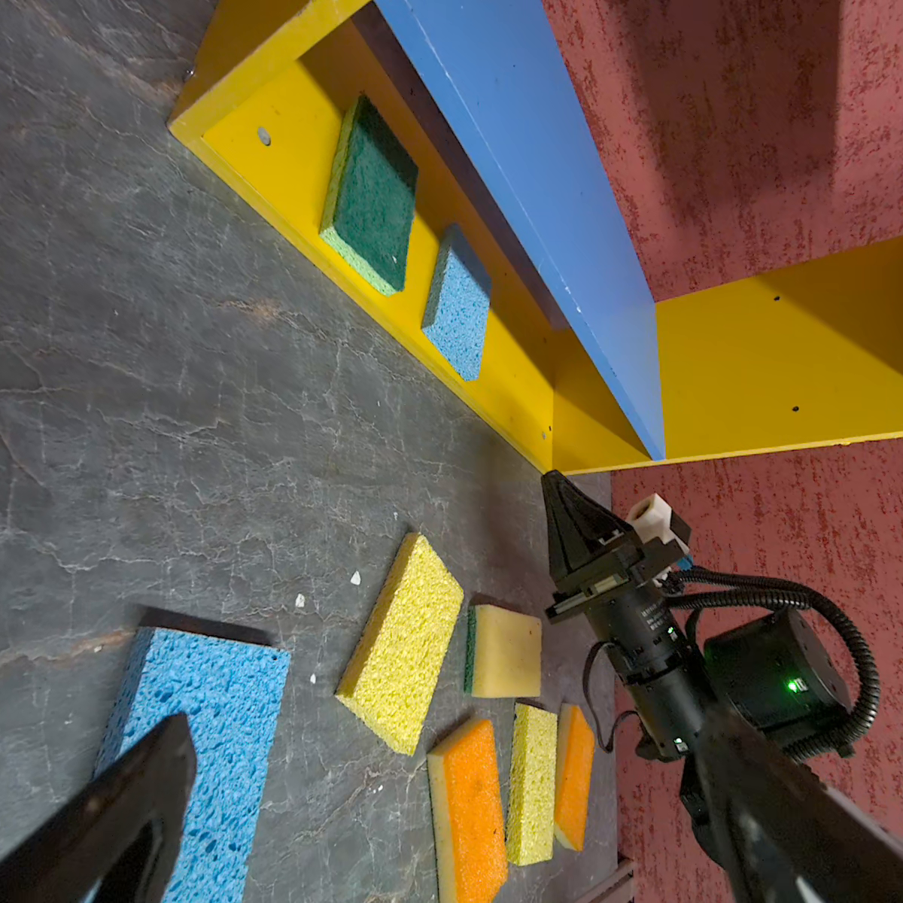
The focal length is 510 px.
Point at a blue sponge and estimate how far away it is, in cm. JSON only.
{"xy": [454, 321], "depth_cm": 44.3}
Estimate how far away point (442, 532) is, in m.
0.435
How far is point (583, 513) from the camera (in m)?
0.410
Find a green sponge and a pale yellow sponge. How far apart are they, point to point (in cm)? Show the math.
Green sponge: at (374, 171), depth ~ 36.1 cm
Pale yellow sponge: at (389, 679), depth ~ 33.2 cm
Difference in the image plane ~ 32.5 cm
Depth difference = 36.1 - 33.2 = 2.9 cm
Straight-line distance = sqrt(difference in the image plane**2 + depth difference**2) = sqrt(32.5**2 + 2.9**2) = 32.6 cm
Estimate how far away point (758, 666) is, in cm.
31.3
